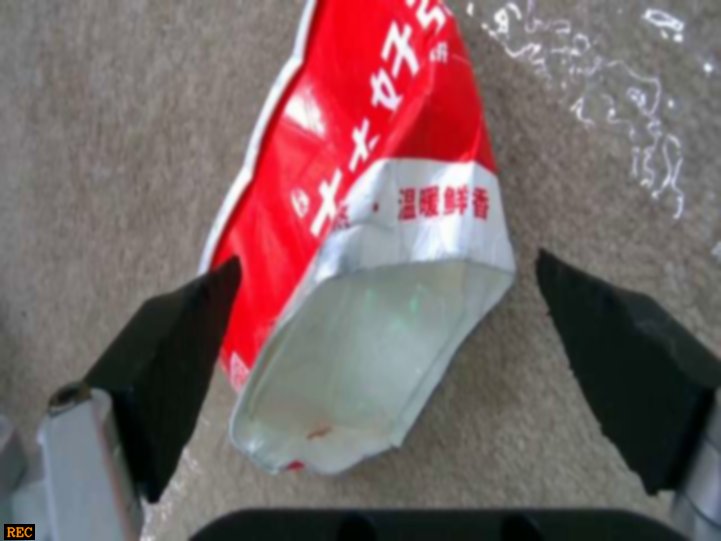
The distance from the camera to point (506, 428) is 152 millimetres.
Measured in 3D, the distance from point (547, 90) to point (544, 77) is 4 millimetres.
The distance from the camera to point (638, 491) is 136 millimetres.
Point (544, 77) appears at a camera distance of 134 millimetres.
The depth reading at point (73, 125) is 236 millimetres.
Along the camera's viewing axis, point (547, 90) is 134 millimetres out.
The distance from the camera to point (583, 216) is 134 millimetres.
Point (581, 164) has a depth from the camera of 132 millimetres.
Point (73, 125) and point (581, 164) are 290 millimetres apart.
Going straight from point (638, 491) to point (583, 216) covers 80 millimetres.
